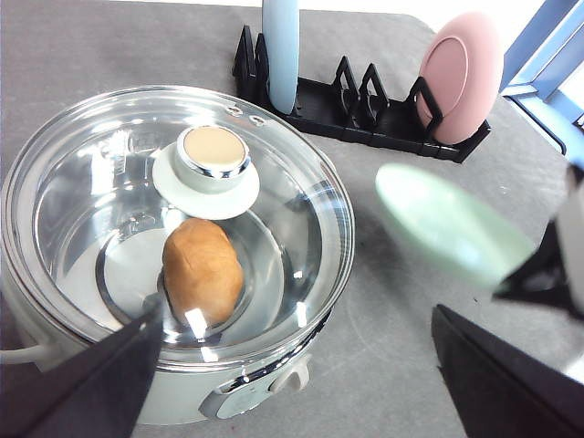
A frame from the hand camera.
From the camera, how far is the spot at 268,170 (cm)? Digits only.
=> 39.1
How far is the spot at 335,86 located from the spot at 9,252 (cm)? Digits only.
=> 57.5
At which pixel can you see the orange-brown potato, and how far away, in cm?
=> 203,271, 31.8 centimeters
